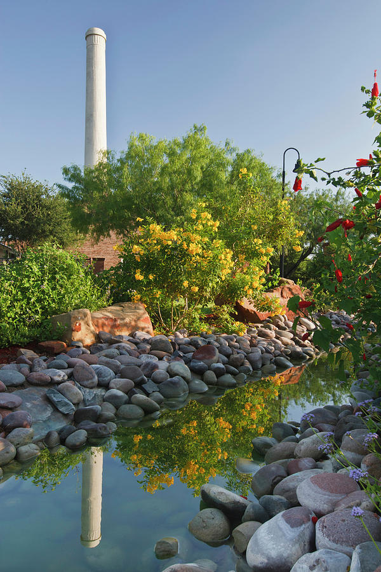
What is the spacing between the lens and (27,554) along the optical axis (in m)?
2.34

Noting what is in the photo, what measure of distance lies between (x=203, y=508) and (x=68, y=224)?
72.9ft

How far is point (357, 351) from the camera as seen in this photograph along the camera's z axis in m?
2.25

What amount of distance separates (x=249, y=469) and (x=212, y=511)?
29.9 inches

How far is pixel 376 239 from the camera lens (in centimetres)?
261

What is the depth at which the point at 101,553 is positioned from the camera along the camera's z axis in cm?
236

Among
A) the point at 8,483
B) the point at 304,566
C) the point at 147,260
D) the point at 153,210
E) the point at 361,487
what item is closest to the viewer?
the point at 304,566

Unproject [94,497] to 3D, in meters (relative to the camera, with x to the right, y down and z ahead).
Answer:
(-0.69, 1.52, 2.98)

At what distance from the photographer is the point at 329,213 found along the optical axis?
2576 mm

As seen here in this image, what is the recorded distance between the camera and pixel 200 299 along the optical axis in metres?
7.92

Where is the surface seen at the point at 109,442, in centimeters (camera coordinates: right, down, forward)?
(-75, 145, 385)

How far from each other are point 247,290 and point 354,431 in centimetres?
505

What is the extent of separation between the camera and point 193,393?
533 centimetres

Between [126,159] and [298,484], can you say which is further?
[126,159]

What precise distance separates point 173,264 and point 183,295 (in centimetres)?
76

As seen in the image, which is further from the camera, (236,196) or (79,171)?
(79,171)

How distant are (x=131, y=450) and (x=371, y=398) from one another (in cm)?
225

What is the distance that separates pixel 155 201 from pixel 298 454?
569 inches

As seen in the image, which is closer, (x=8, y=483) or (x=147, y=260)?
(x=8, y=483)

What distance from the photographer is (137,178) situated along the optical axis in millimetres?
16844

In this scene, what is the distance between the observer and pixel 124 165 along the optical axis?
17.5 metres

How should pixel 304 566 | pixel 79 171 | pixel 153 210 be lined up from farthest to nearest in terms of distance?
1. pixel 79 171
2. pixel 153 210
3. pixel 304 566

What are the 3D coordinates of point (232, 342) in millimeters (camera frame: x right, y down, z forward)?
(711, 957, 6980)
